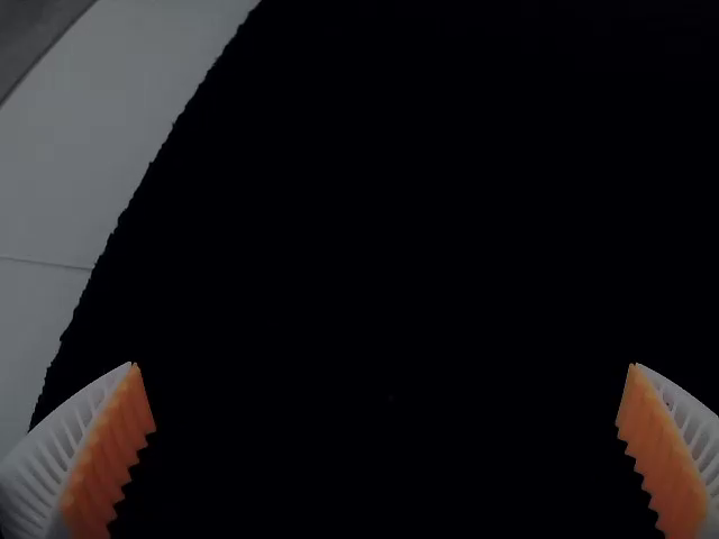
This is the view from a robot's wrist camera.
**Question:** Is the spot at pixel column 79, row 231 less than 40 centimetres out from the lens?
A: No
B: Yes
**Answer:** B: Yes

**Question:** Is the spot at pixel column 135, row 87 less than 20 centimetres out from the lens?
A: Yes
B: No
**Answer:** B: No

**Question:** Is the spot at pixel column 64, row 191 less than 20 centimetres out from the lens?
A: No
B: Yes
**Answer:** A: No

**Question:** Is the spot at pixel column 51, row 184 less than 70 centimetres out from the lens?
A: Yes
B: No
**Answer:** A: Yes

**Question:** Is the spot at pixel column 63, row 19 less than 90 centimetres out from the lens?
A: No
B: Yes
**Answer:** B: Yes

